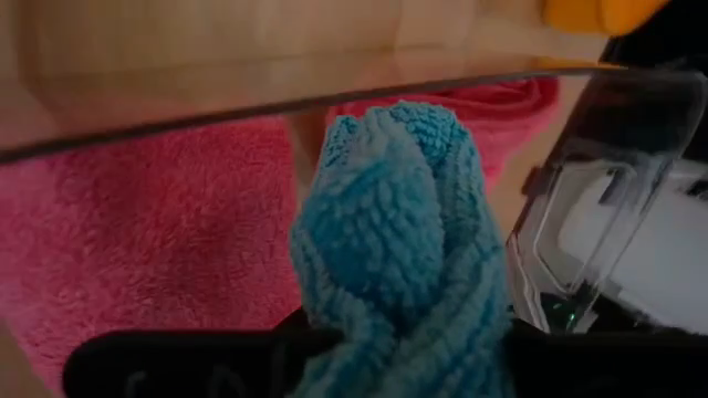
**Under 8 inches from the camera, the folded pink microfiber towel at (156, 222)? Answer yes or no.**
Yes.

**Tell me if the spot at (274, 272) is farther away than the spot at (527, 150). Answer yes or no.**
No.

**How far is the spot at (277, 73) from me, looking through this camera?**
Maybe 5.9 inches.

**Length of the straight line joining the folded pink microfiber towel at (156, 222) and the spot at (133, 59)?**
Just about 2.6 inches.

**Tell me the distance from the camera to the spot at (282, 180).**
6.9 inches or so.

